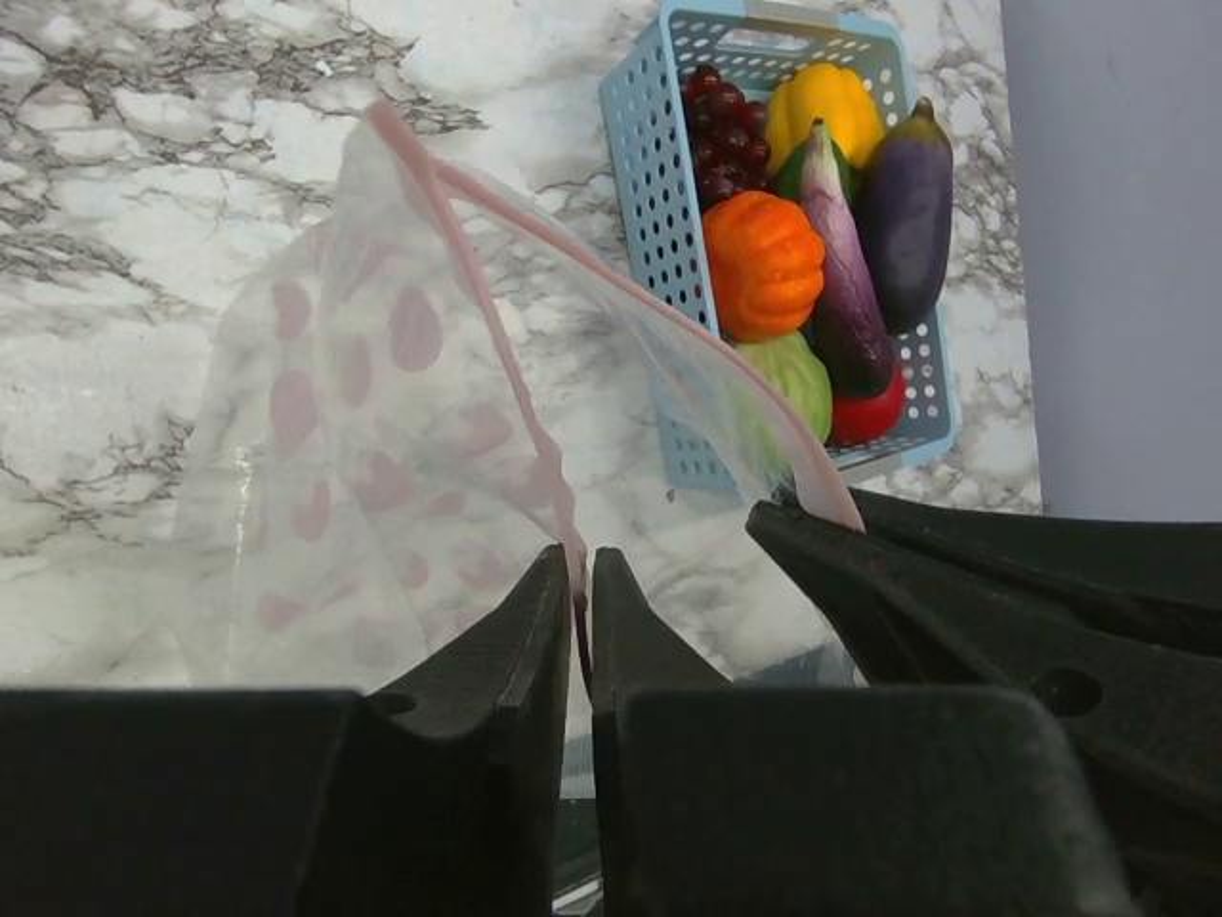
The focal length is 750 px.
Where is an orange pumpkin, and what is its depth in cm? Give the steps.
Pixel: (760, 243)
Edge pixels: (756, 191), (778, 335)
Apparent span = √((778 − 756)² + (335 − 191)²) = 146 px
Physical span ≈ 7.9 cm
Distance = focal length × physical span ÷ apparent span = 750 × 7.9 ÷ 146 = 40.6 cm
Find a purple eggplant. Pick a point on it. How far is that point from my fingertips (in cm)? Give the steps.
Where the fingertips would meet: at (583, 562), depth ≈ 14.9 cm
Purple eggplant: at (902, 209), depth ≈ 47.3 cm
Forward = object depth − fingertip depth = 47.3 − 14.9 = 32.4 cm
Right of the fingertips ≈ 18.8 cm
Down from the fingertips ≈ -18.3 cm
Total distance = √(forward² + right² + down²) = √(32.4² + 18.8² + (-18.3)²) = 41.7 cm
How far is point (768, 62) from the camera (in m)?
0.503
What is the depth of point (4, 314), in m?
0.323
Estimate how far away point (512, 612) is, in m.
0.106
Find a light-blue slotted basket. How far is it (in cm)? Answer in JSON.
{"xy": [757, 42], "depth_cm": 47.3}
